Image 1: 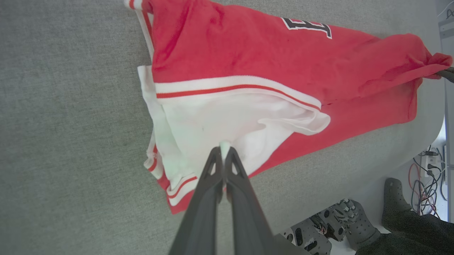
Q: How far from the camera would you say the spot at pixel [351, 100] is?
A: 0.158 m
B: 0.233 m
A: B
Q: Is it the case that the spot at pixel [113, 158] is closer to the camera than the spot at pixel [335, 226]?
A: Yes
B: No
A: A
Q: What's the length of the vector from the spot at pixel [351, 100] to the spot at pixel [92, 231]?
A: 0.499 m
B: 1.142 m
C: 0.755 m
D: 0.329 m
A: D
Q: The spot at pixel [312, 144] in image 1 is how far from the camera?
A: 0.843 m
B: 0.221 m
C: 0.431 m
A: B
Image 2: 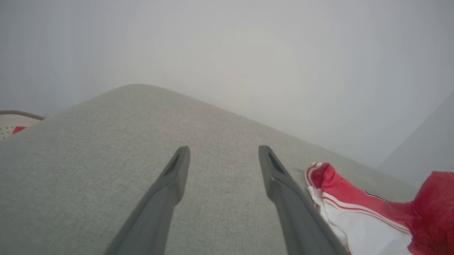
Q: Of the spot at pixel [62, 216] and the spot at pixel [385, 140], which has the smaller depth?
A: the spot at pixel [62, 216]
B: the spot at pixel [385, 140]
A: A
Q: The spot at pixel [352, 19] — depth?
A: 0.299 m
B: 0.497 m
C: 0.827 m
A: B
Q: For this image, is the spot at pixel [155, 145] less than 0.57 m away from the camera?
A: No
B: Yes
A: B
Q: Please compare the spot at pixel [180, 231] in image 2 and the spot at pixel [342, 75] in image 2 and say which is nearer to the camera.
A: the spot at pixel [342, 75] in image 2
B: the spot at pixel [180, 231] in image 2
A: B
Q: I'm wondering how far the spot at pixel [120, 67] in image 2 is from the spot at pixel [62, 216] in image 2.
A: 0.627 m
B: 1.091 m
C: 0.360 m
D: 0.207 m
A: A
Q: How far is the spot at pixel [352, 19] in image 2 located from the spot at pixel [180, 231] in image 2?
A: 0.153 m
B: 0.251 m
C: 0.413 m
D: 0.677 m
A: D
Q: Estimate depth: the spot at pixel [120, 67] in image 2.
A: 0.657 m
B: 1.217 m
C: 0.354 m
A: A
